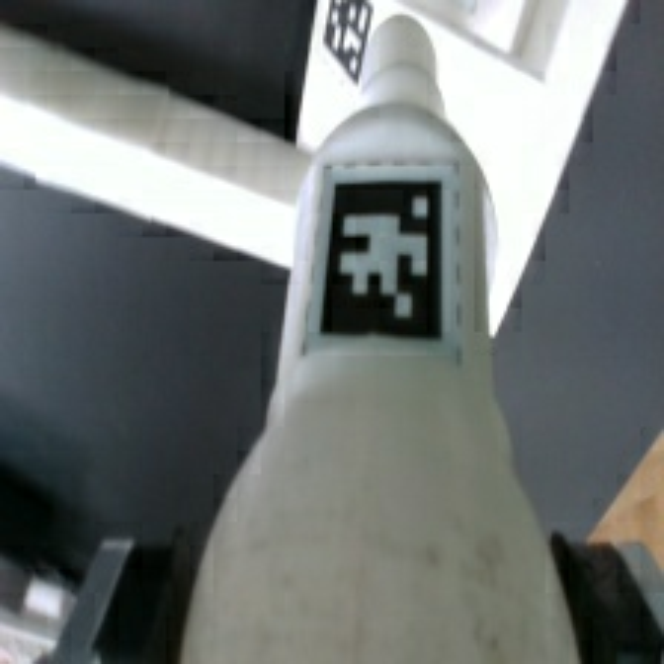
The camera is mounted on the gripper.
Operator: how far is it the spot at pixel (256, 303) to the spot at pixel (597, 416)
Give it in cm. Leave out the unit.
Robot: 22.5
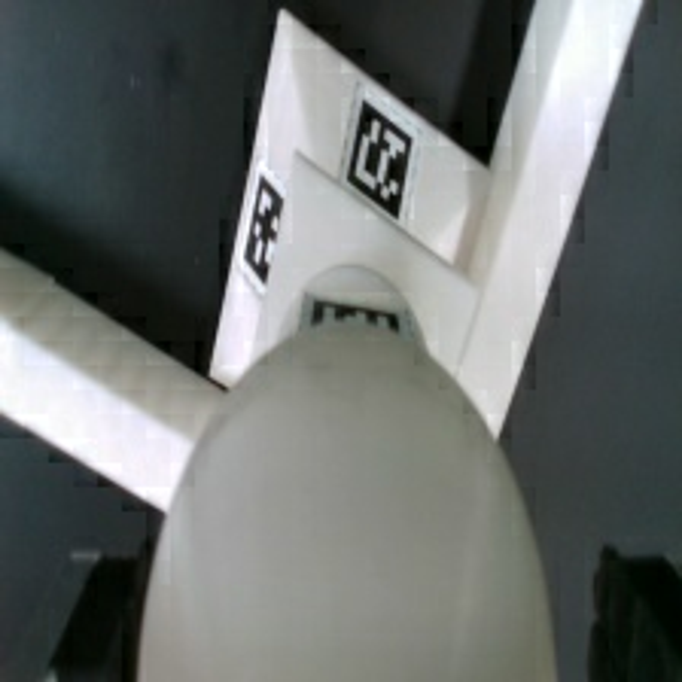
Operator: how far is it the spot at pixel (126, 269) to the spot at pixel (449, 153)
Give it in cm. Leave out the unit.
Robot: 13.0
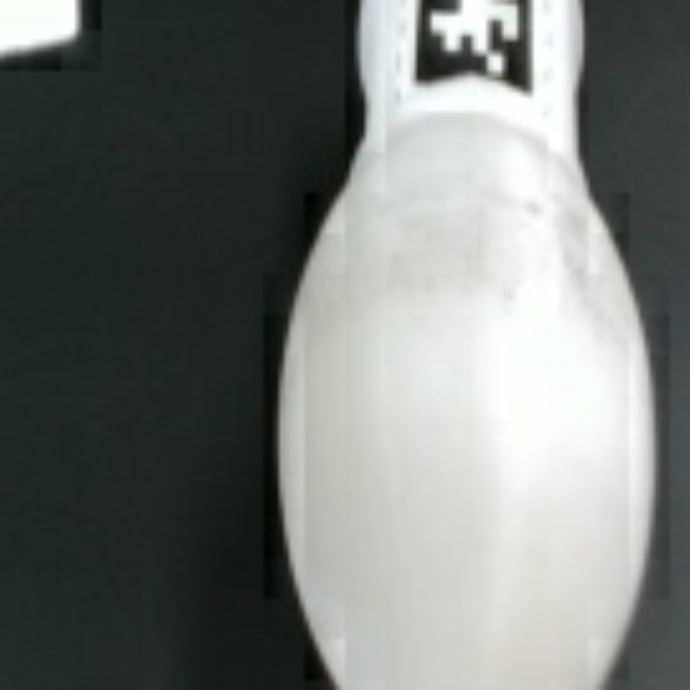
Operator: how far is it the spot at pixel (225, 104) to the spot at pixel (398, 144)
Give it in cm. Leave out the unit.
Robot: 7.5
